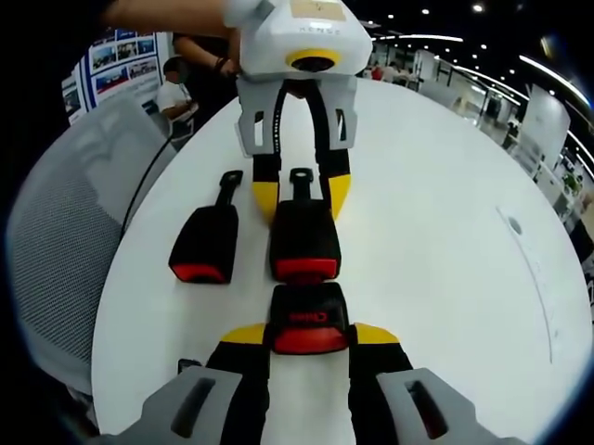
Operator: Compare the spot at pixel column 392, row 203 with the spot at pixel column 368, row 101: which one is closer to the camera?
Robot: Of the two, the spot at pixel column 392, row 203 and the spot at pixel column 368, row 101, the one nearest the camera is the spot at pixel column 392, row 203.
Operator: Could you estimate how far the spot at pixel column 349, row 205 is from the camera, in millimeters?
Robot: Measured from the camera, the spot at pixel column 349, row 205 is 234 mm away.
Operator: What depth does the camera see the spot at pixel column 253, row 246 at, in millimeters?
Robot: From the lens, the spot at pixel column 253, row 246 is about 195 mm away.
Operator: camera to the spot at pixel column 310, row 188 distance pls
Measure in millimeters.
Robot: The spot at pixel column 310, row 188 appears at a camera distance of 250 mm.
